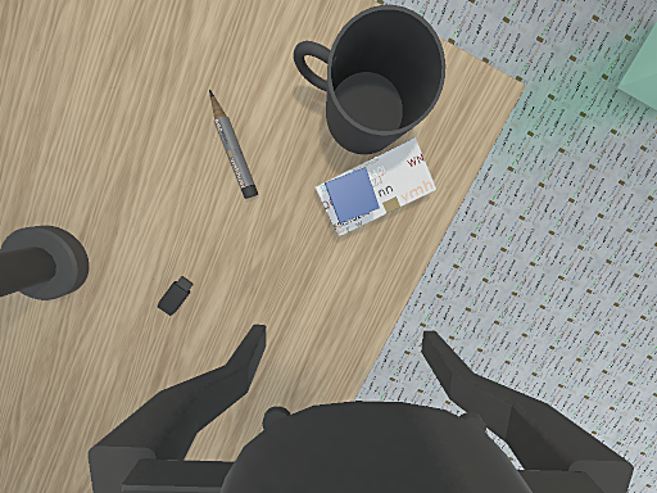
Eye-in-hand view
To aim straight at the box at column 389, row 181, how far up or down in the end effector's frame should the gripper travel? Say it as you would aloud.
seven centimetres up
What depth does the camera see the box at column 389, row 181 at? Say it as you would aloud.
thirty-one centimetres
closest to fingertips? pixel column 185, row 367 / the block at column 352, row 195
the block at column 352, row 195
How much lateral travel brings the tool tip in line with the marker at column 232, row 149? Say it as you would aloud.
eleven centimetres to the left
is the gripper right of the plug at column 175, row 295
yes
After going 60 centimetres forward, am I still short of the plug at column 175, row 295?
no
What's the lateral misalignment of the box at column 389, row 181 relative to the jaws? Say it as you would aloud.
six centimetres to the right
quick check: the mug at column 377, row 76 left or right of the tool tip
right
